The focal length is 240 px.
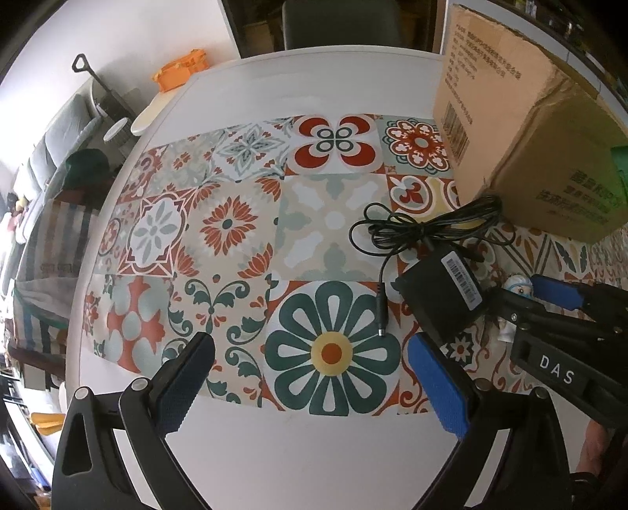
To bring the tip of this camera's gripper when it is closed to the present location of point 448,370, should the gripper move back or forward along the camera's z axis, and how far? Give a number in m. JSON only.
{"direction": "back", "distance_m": 0.056}

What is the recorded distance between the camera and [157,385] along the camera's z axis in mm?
65

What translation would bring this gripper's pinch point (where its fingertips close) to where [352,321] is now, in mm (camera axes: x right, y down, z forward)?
(28, 2, 27)

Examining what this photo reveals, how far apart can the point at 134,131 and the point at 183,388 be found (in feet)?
4.360

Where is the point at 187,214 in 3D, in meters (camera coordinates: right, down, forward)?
(-0.122, -0.051, 0.211)

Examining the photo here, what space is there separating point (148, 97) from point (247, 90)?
5.312 feet

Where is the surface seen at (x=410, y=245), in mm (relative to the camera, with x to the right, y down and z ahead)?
(75, -16, 171)

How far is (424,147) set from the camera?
0.207 m

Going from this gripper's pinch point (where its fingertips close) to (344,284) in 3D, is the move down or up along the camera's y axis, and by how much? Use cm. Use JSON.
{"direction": "up", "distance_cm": 2.3}

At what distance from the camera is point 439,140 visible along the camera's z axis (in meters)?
0.210

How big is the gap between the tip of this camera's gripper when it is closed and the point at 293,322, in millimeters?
34

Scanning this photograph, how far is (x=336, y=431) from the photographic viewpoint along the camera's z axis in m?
0.132

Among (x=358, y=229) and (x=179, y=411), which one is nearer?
(x=179, y=411)

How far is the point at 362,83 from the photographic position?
10.43 inches

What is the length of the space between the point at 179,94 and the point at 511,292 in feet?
1.924

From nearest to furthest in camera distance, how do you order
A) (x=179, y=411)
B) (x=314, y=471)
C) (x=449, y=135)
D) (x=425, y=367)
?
(x=179, y=411)
(x=425, y=367)
(x=314, y=471)
(x=449, y=135)

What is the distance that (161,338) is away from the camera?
0.553ft

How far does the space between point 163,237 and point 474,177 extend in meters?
0.281

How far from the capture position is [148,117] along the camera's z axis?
0.836 m

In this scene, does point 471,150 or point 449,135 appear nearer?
point 471,150

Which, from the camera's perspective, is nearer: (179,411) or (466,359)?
(179,411)

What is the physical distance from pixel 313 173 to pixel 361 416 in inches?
7.89

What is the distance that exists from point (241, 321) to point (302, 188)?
12.2 centimetres

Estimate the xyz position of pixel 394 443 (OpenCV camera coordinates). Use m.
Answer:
(0.056, 0.119, 0.123)

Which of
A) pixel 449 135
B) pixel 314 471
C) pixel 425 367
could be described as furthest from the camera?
pixel 449 135

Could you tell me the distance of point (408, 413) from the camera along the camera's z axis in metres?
0.130

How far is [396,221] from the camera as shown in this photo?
0.176 metres
